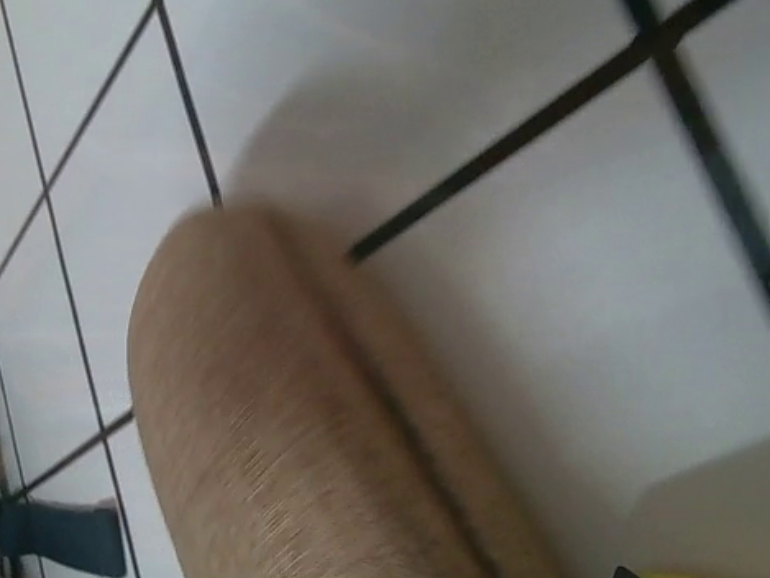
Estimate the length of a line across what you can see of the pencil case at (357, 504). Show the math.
Real size: about 6.3 cm
Opposite edges: (184, 572), (486, 455)
Size in pixels = sqrt((486 - 184)^2 + (572 - 455)^2) = 324 px
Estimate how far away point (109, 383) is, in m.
0.227
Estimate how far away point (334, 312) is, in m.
0.118
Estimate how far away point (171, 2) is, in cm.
17.7
